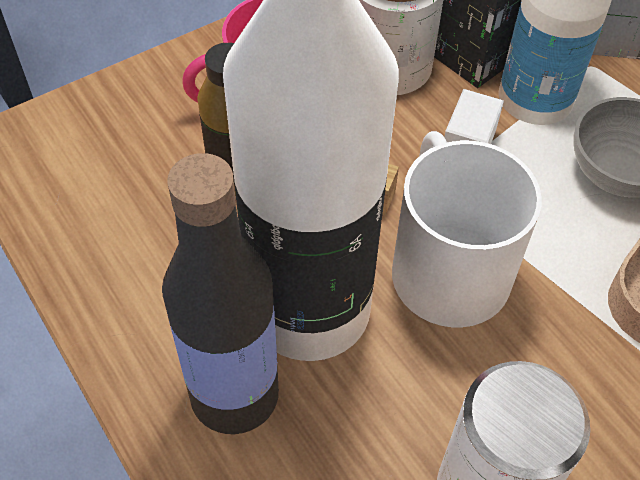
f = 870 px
Please tell me the depth of the block at column 474, row 118 as seen from the camera.
Options: 68.3 cm | 120.8 cm | 213.5 cm
68.3 cm
Please tell me the depth of the mug at column 465, row 212 as seen from the camera.
Options: 64.9 cm | 133.3 cm
64.9 cm
Please tell me the depth of the can at column 517, row 427 as seen from the camera.
Options: 24.9 cm | 45.0 cm
45.0 cm
